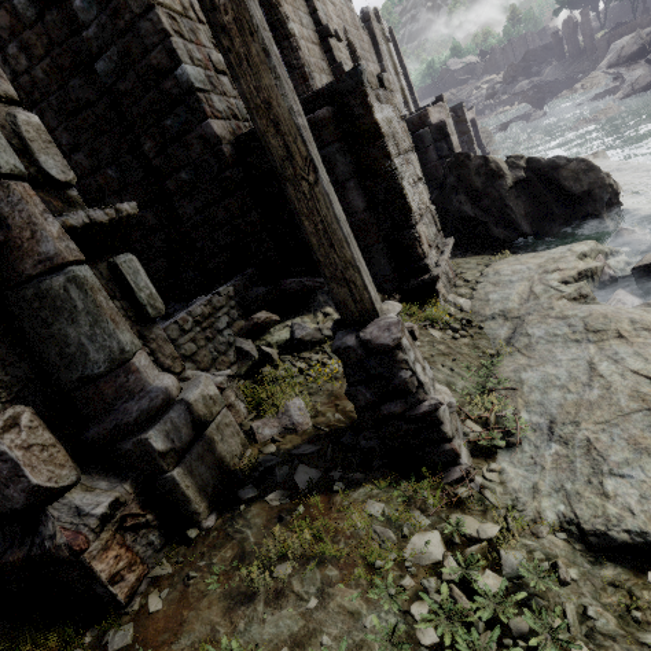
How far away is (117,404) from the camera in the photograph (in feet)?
10.6

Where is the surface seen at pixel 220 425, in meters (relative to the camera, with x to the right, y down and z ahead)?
(-0.89, 0.87, 3.77)

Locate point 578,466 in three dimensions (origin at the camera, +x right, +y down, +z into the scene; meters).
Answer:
(2.02, 1.13, 3.28)

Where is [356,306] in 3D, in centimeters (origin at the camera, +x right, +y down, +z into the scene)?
(25, -12, 334)

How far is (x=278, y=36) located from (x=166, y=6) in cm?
674

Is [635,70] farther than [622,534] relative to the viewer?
Yes

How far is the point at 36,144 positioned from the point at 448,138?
12895mm

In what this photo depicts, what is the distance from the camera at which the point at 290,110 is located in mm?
2987

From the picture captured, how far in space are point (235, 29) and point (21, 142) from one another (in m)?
2.00

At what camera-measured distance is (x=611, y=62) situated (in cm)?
3983

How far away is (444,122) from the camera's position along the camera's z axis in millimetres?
14069

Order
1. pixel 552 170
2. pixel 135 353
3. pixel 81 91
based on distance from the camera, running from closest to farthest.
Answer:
pixel 135 353
pixel 81 91
pixel 552 170

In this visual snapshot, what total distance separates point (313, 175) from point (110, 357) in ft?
6.33

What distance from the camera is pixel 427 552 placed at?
2704 mm

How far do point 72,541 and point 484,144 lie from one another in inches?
1379

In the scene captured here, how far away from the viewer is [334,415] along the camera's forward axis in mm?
4274

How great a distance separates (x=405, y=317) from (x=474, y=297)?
191 cm

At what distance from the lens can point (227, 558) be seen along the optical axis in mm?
2912

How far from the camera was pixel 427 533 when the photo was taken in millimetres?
2822

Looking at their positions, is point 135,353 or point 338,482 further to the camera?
point 135,353

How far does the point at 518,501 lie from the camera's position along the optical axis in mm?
3184

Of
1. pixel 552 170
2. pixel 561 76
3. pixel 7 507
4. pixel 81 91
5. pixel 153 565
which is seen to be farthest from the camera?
pixel 561 76
